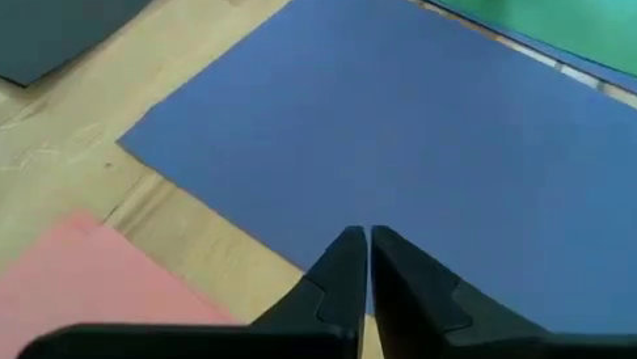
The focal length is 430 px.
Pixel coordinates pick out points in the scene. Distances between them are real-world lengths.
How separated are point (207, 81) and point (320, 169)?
0.309 ft

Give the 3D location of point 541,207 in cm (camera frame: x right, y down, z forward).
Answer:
(12.8, 1.6, 24.2)

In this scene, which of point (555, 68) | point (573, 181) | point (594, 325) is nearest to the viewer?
point (594, 325)

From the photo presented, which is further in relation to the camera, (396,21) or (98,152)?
(396,21)

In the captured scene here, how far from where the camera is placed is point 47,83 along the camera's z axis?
0.251 m

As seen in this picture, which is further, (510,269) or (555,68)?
(555,68)

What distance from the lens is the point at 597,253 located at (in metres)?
0.229

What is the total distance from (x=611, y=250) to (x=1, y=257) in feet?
1.015

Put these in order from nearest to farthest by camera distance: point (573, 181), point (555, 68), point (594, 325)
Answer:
point (594, 325) < point (573, 181) < point (555, 68)

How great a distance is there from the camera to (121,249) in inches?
7.94

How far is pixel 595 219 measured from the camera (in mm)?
242

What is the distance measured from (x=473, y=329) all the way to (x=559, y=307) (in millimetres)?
186

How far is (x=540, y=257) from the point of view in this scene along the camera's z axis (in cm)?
22.5

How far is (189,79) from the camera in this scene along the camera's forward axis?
26.5 centimetres

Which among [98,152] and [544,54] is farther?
[544,54]

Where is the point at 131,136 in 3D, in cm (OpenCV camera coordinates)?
(-10.5, -2.4, 23.8)

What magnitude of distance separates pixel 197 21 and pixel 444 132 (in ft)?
0.611

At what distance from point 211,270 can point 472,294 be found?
15.4cm

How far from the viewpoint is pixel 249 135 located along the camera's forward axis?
0.810ft

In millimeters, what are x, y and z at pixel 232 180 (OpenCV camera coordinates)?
(-46, 0, 230)

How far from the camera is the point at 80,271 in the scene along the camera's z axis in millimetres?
194

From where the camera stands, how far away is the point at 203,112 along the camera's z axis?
0.829ft

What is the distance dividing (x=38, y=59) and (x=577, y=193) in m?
0.337
